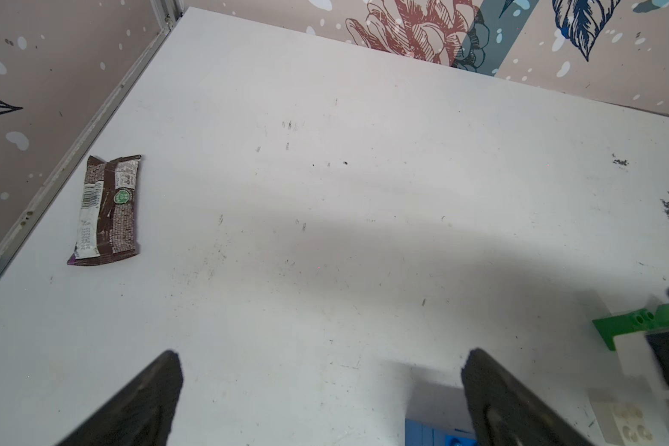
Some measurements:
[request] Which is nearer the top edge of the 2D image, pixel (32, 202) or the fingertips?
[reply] Pixel (32, 202).
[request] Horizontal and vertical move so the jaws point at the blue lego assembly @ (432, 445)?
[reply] Right by 0.094 m; down by 0.193 m.
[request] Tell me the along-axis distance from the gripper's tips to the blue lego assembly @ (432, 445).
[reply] 0.066 m.
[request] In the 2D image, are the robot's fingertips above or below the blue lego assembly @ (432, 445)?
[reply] Above.
